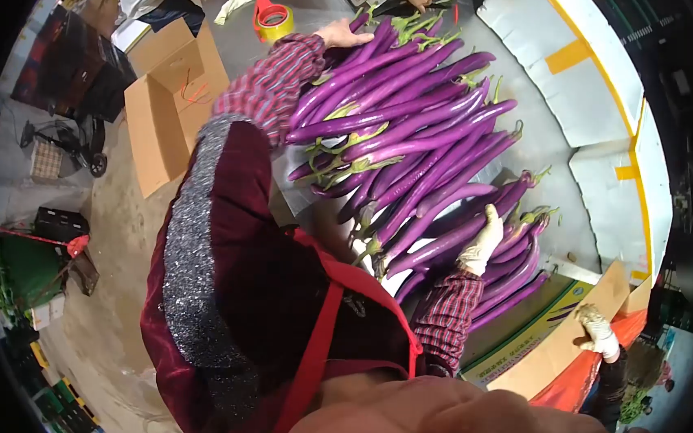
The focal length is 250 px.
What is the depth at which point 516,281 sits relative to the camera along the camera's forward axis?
0.57 metres

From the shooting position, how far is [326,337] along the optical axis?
0.19 m

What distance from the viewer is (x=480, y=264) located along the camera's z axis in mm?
437

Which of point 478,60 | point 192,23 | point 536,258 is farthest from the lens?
point 192,23

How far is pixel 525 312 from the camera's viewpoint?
65.1cm

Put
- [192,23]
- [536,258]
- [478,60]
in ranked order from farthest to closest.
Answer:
[192,23] > [536,258] > [478,60]

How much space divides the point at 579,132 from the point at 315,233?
38.49 inches

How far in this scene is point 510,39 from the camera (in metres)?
0.54

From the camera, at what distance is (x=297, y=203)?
0.56 meters

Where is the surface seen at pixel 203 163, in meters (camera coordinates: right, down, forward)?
(-0.133, -0.048, 0.201)

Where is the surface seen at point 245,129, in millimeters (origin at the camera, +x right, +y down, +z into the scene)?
(-107, -90, 237)

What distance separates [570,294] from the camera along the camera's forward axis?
0.60 meters

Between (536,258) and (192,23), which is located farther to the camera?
(192,23)

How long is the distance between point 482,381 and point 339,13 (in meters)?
1.16

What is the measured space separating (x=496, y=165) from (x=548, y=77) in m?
0.41

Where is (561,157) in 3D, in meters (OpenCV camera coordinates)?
(0.733, -0.199, 0.603)

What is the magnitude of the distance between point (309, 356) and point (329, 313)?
58 millimetres

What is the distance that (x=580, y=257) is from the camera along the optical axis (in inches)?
25.41

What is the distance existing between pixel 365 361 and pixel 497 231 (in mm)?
393

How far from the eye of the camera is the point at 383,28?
471mm

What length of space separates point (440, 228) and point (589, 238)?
75.2 cm
